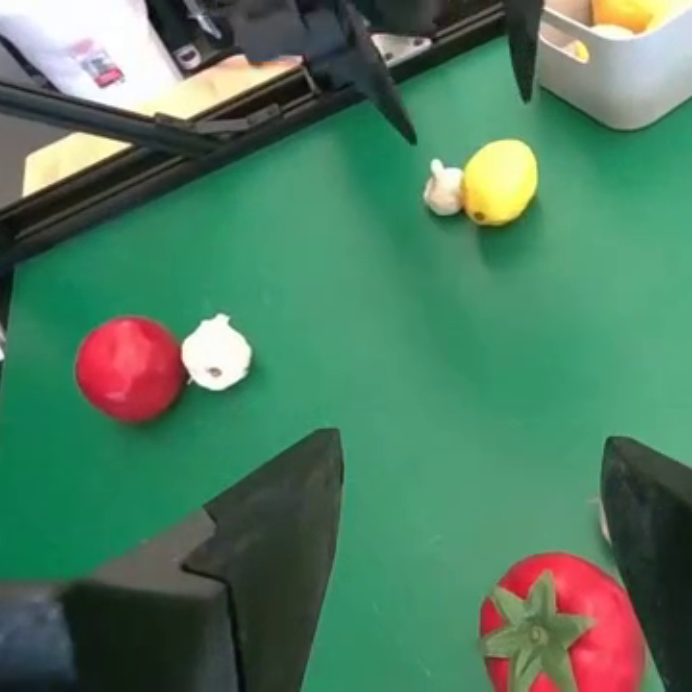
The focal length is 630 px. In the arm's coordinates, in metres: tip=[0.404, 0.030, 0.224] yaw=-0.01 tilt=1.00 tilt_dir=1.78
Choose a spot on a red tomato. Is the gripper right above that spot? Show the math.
Red tomato: at (558, 616)
Where the gripper would land: (586, 626)
Offset right in the image ≈ -0.010 m
Offset up in the image ≈ 0.005 m
Image right, in the arm's axes = (cos(yaw), sin(yaw)) = (cos(-0.01), sin(-0.01)) = (1.000, -0.010)
Image up, in the arm's axes = (-sin(yaw), cos(yaw)) = (0.010, 1.000)
Move = offset right * image right + offset up * image up = -0.010 * (1.000, -0.010) + 0.005 * (0.010, 1.000) = (-0.010, 0.005) m
Goal = tip + move = (0.404, 0.030) + (-0.010, 0.005) = (0.394, 0.035) m
Distance to move = sqrt((-0.010)^2 + 0.005^2) = 0.011 m
Lined up (within 0.02 m)? 0.011 < 0.02, so yes
